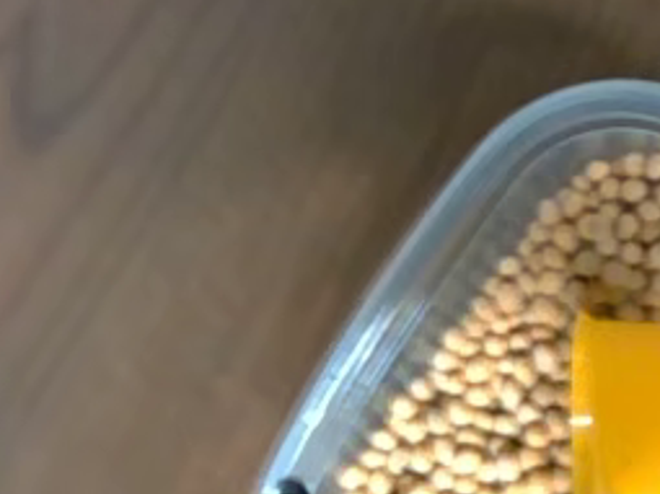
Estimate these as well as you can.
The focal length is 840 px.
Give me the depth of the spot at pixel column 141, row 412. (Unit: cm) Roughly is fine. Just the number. 32
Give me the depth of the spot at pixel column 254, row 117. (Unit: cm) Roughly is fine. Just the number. 30
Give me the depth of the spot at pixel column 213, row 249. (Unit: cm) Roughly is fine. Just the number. 31
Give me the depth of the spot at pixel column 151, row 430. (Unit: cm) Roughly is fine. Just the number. 31
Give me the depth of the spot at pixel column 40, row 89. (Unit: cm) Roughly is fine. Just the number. 35
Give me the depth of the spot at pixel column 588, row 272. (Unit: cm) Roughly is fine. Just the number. 20
